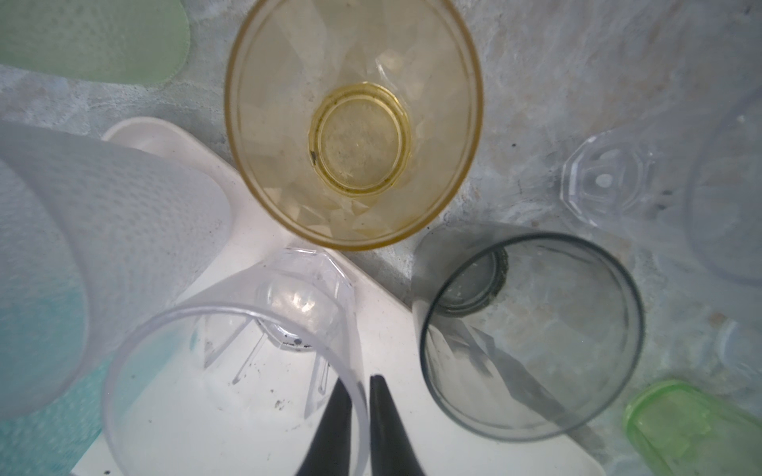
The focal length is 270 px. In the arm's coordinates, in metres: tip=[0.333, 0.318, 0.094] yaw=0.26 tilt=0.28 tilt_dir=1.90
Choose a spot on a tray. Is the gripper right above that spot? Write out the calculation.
Tray: at (387, 313)
Where the gripper would land: (361, 298)
Error right in the image ≈ 0.017 m
Error up in the image ≈ -0.011 m
Image right, in the arm's axes = (cos(yaw), sin(yaw)) = (cos(0.26), sin(0.26)) = (0.966, 0.257)
Image up, in the arm's axes = (-sin(yaw), cos(yaw)) = (-0.257, 0.966)
Move = error right · image right + error up · image up = 0.017 · (0.966, 0.257) + (-0.011) · (-0.257, 0.966) = (0.019, -0.006) m
Goal = tip + move = (0.333, 0.318) + (0.019, -0.006) = (0.352, 0.312) m
Length of the move = √(0.019² + (-0.006)²) = 0.01992 m
Lined up (within 0.02 m)? 0.01992 < 0.02, so yes
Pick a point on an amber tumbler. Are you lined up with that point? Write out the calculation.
Amber tumbler: at (354, 123)
Where the gripper would land: (361, 298)
Error right in the image ≈ -0.003 m
Error up in the image ≈ 0.097 m
Image right, in the arm's axes = (cos(yaw), sin(yaw)) = (cos(0.26), sin(0.26)) = (0.966, 0.257)
Image up, in the arm's axes = (-sin(yaw), cos(yaw)) = (-0.257, 0.966)
Move = error right · image right + error up · image up = -0.003 · (0.966, 0.257) + 0.097 · (-0.257, 0.966) = (-0.028, 0.093) m
Goal = tip + move = (0.333, 0.318) + (-0.028, 0.093) = (0.305, 0.411) m
Length of the move = √((-0.028)² + 0.093²) = 0.097 m
Lined up (within 0.02 m)? 0.097 ≥ 0.02, so no
